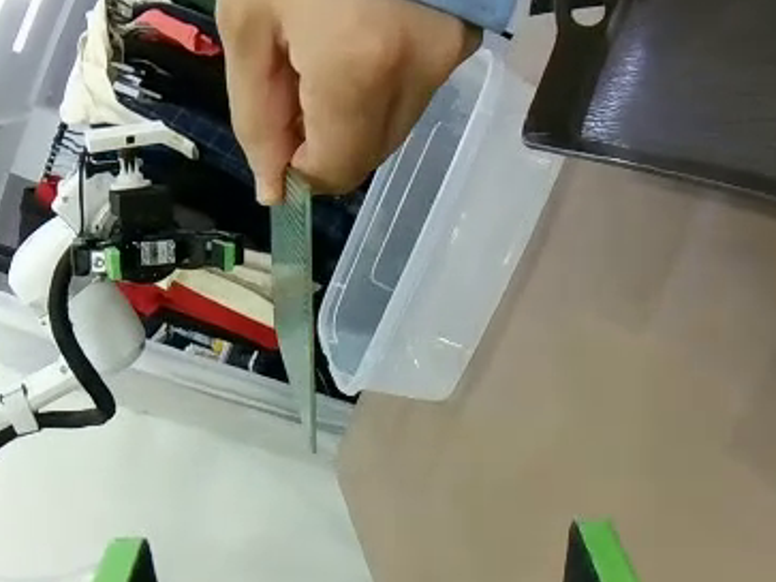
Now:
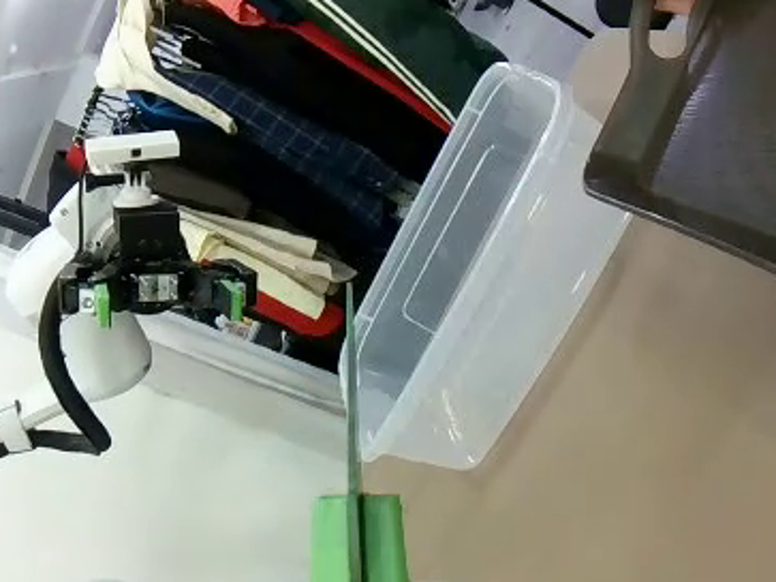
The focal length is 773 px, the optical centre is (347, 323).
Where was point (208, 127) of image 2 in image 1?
[171, 154]
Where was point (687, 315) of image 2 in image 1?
[613, 231]
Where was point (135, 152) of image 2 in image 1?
[129, 139]
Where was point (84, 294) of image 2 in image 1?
[95, 255]
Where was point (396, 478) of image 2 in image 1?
[375, 433]
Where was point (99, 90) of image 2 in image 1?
[64, 127]
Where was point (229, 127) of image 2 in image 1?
[192, 152]
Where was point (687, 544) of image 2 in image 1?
[632, 407]
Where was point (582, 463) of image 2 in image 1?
[538, 370]
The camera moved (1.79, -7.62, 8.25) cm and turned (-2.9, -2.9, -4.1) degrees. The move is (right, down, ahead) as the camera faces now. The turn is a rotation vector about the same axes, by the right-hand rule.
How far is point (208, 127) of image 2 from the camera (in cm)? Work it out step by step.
Match in image 1: (171, 154)
Lens distortion: small
With the camera's turn undone = (171, 154) rotated by (2.9, 2.9, 4.1) degrees = (224, 104)
Disparity in y = 104 - 127 = -23 px
Pixels from centre = 104 - 323 = -219 px
Depth = (focal length * move down - pixels from centre * move ahead) / disparity = (773 * (-7.62) - (-219) * 8.25) / (-23) = (-5890.26 - (-1806.75)) / (-23) = -4083.51 / (-23) = 177.5 cm
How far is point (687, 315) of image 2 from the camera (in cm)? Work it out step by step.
Match in image 1: (613, 231)
Lens distortion: too large to triangulate
Depth ≈ 45.5 cm
